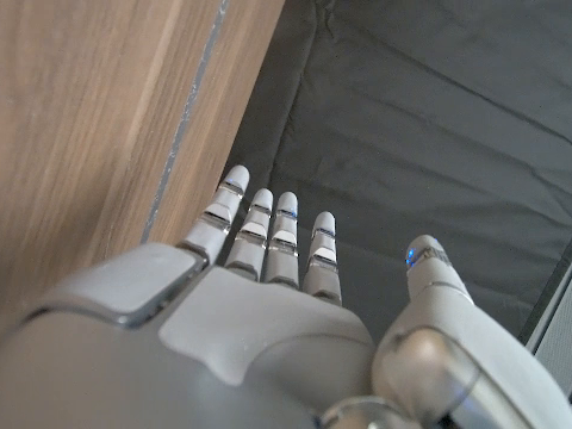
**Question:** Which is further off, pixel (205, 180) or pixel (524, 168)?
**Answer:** Pixel (524, 168)

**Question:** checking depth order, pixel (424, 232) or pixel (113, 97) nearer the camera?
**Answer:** Pixel (113, 97)

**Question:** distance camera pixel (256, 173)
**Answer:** 559 millimeters

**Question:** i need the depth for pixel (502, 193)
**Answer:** 576 millimeters

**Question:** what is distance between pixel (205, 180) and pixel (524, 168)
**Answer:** 689 millimeters

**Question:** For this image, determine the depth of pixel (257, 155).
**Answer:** 554 millimeters

